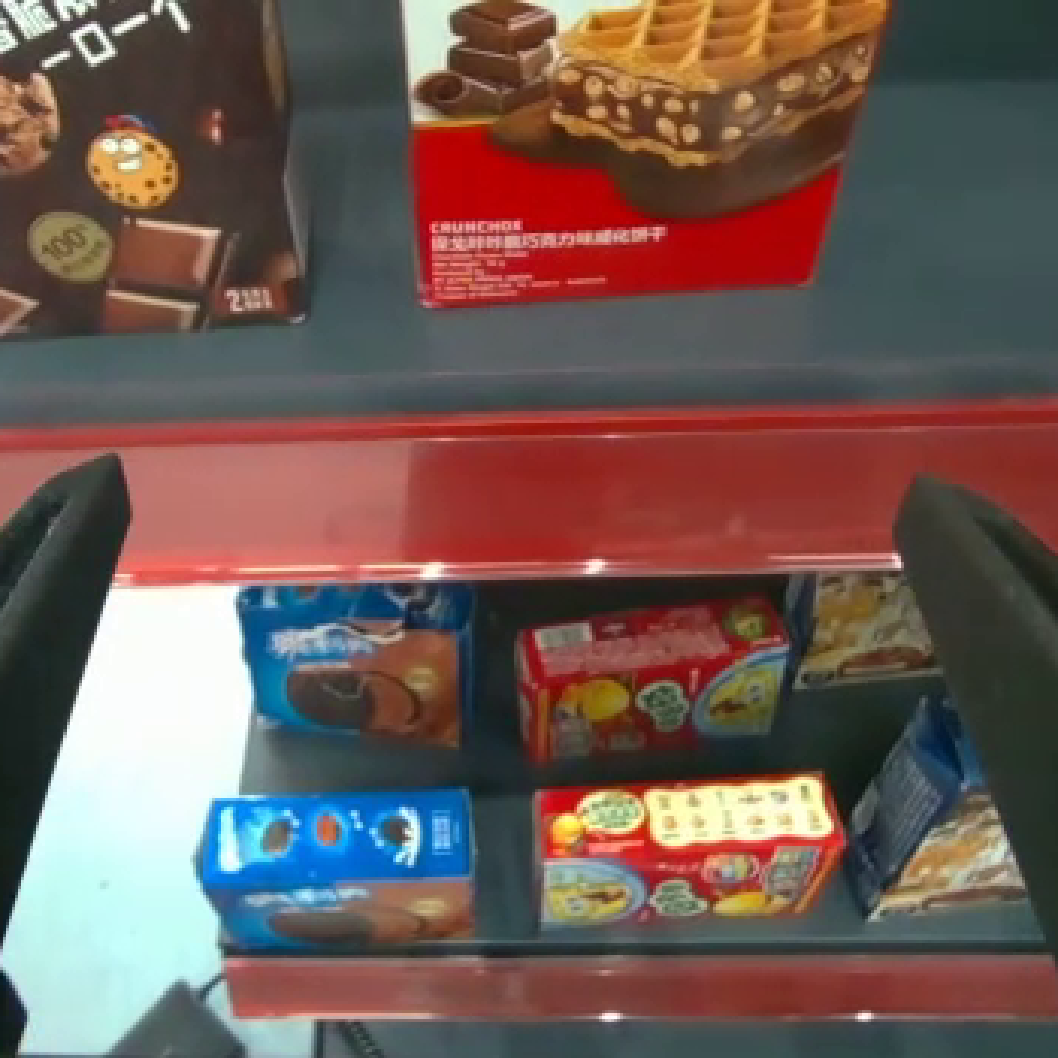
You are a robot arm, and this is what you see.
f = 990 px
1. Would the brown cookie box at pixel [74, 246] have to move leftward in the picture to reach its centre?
No.
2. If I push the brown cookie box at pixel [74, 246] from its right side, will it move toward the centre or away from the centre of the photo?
Away from the centre.
